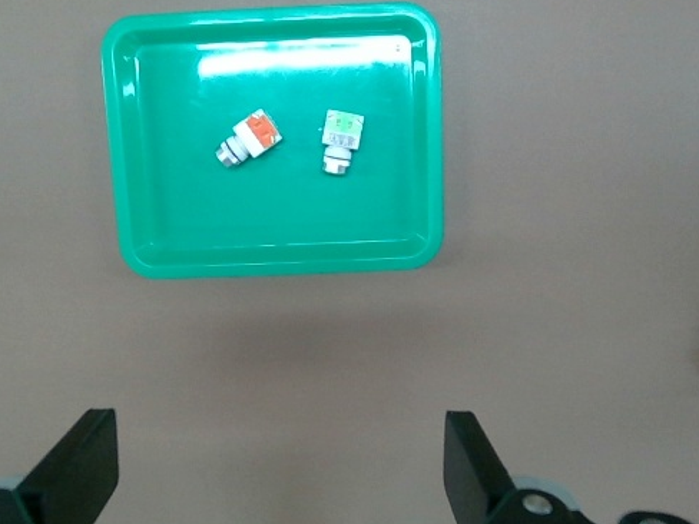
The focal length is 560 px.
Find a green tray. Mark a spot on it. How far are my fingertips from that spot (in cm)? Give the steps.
Where the fingertips would meet: at (283, 423), depth ≈ 16.4 cm
Green tray: at (185, 75), depth ≈ 56.8 cm
Ahead = object depth − fingertip depth = 56.8 − 16.4 = 40.4 cm
Right of the fingertips ≈ -12.6 cm
Down from the fingertips ≈ -20.5 cm
Total distance = √(ahead² + right² + down²) = √(40.4² + (-12.6)² + (-20.5)²) = 47.0 cm
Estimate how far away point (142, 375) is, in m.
0.62
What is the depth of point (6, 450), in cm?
63.1
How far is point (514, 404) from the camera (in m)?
0.61
